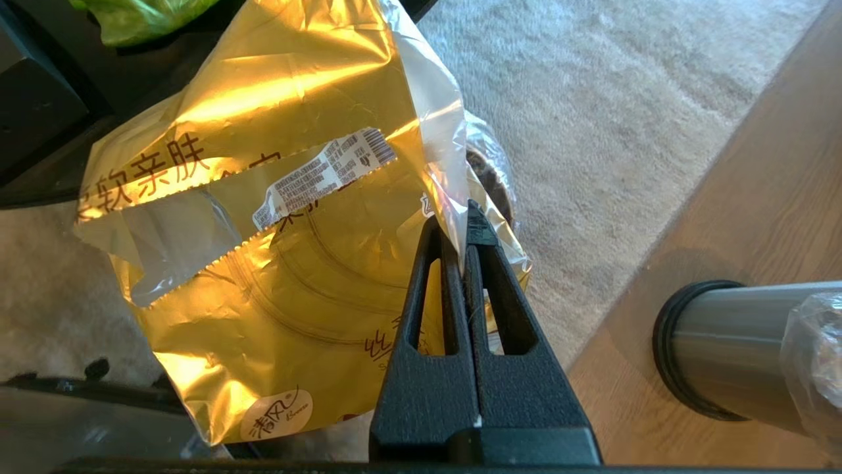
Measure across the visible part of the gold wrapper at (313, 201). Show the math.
Actual span ~ 11.8 cm
Edges: (134, 312), (462, 110)
Apparent span = sqrt((462 - 134)**2 + (312 - 110)**2) = 385 px
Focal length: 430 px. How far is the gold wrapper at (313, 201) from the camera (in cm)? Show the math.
Distance from the camera = focal length * actual span / apparent span = 430 * 11.8 / 385 = 13.2 cm
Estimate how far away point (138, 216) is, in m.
0.122
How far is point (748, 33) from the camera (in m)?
0.812
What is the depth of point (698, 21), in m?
0.815
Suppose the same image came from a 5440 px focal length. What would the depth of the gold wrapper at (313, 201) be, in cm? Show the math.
Distance from the camera = focal length * actual span / apparent span = 5440 * 11.8 / 385 = 166.7 cm
